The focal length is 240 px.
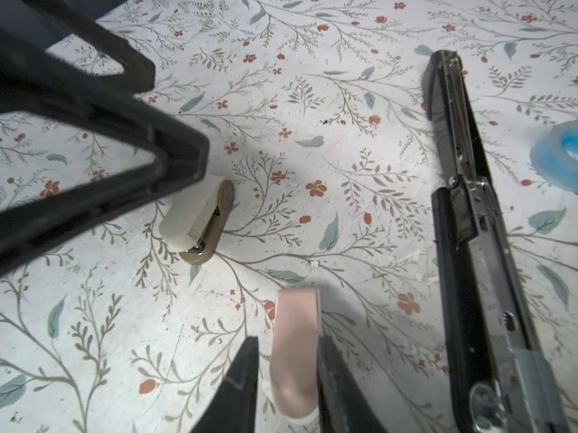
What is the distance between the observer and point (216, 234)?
0.19m

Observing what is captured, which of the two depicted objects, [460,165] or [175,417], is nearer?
[175,417]

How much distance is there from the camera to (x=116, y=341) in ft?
0.56

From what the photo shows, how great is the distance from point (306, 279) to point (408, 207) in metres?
0.10

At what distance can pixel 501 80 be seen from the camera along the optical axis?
0.24 meters

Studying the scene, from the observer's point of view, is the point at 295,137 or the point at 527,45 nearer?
the point at 295,137

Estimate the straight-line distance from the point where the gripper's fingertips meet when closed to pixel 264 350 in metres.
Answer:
0.07

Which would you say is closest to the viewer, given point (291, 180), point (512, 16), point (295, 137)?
point (291, 180)

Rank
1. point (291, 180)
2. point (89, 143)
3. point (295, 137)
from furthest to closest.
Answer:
1. point (89, 143)
2. point (295, 137)
3. point (291, 180)

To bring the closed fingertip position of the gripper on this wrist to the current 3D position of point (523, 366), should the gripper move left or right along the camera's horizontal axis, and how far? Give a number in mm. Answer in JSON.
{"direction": "right", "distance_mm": 112}

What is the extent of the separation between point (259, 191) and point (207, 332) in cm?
10.8

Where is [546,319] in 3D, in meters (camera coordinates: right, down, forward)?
(0.160, 0.060, 0.154)

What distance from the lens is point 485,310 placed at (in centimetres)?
13.8

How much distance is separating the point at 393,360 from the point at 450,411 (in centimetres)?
3.5

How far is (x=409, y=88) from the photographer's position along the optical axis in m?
0.25

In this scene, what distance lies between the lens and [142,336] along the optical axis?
0.555ft

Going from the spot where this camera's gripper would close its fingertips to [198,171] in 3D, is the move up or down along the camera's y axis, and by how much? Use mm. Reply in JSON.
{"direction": "up", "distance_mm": 62}

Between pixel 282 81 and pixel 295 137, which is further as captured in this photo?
pixel 282 81

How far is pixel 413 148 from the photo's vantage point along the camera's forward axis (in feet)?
0.71

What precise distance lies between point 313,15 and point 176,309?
0.37m

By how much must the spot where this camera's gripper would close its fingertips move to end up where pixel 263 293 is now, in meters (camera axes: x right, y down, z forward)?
(-0.017, 0.003, 0.079)

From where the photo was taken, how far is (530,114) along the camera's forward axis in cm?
22.2

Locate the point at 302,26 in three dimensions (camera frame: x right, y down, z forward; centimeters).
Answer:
(1.8, -23.8, 31.8)

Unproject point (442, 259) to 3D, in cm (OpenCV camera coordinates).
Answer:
(10.7, 2.8, 17.0)

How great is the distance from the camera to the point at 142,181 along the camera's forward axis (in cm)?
6.9

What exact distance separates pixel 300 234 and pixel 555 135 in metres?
0.21

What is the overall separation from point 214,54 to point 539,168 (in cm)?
35.5
